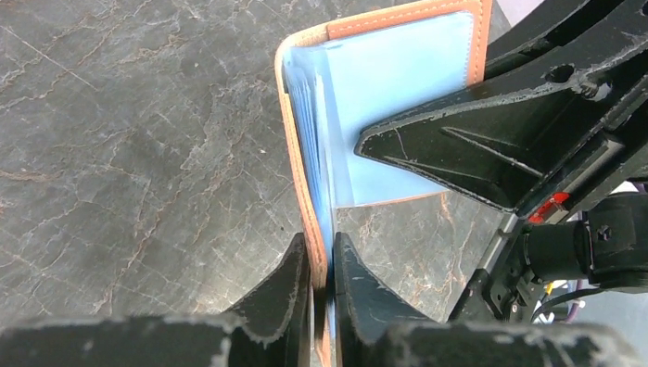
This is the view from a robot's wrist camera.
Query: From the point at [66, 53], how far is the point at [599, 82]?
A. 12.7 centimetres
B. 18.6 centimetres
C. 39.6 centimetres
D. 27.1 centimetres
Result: D.
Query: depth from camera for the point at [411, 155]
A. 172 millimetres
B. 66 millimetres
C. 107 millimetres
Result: A.
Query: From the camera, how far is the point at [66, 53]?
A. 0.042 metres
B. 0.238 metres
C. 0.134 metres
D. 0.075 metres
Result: B.
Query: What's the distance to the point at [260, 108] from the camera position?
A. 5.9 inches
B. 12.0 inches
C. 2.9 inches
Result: B.
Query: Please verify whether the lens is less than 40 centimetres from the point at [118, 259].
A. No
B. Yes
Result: B.
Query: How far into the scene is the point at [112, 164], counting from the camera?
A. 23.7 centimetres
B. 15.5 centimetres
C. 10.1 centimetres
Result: A.
